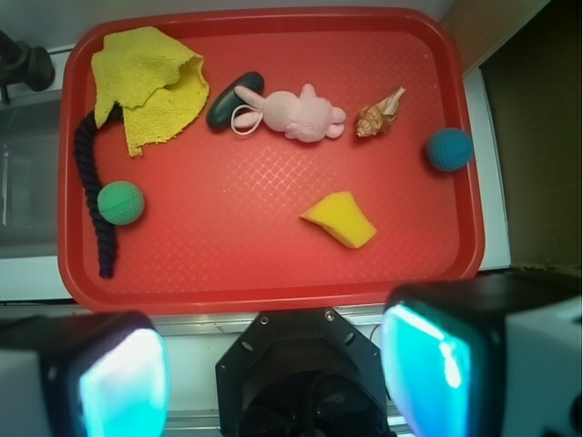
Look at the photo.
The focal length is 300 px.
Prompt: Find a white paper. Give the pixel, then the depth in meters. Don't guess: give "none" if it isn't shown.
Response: none

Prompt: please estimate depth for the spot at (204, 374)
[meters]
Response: 0.278

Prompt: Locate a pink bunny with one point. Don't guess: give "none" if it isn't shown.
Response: (301, 114)

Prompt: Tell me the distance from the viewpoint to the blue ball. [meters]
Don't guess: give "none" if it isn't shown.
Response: 0.263

